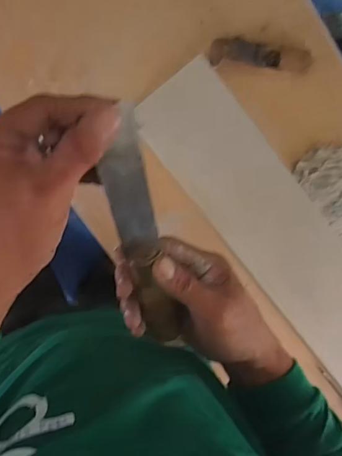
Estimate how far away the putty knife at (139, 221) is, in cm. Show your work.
Opposite edges: (121, 107), (173, 340)
Actual span parallel to the image plane ≈ 19.4 cm
Span in pixels = √((173 − 121)² + (340 − 107)²) = 239 px
Focal length ≈ 410 px
Depth = focal length × actual span ÷ span in pixels = 410 × 19.4 ÷ 239 = 33.3 cm
